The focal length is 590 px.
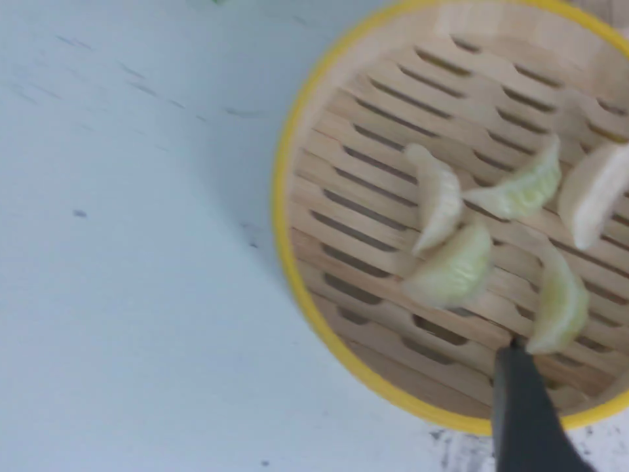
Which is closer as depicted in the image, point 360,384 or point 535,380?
point 535,380

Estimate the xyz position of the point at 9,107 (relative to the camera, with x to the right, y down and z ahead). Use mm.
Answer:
(-188, -79, 390)

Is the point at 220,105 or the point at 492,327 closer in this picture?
the point at 492,327

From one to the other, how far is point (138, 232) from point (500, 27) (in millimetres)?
240

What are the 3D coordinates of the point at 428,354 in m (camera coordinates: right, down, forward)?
(0.061, 0.063, 0.311)

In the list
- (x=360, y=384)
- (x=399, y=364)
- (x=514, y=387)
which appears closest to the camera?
(x=514, y=387)

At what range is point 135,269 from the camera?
0.364 m

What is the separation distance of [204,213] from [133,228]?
0.043 m

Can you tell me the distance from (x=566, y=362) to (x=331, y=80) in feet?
0.631

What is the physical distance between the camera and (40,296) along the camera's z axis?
1.202 ft

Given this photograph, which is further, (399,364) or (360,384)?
(360,384)

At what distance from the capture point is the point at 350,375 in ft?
1.116

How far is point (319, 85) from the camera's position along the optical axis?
312 millimetres

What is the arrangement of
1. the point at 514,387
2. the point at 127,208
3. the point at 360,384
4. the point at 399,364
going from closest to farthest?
the point at 514,387 → the point at 399,364 → the point at 360,384 → the point at 127,208

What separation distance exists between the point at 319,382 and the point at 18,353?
176 millimetres

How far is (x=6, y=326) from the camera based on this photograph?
36.5cm

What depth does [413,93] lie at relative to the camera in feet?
1.106

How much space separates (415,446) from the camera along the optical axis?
1.080 feet

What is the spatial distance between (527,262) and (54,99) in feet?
0.992

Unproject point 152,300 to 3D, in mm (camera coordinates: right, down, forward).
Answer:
(-95, 38, 360)

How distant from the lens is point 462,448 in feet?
1.071

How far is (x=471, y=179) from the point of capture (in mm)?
326

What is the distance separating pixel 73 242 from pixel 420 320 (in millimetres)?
212
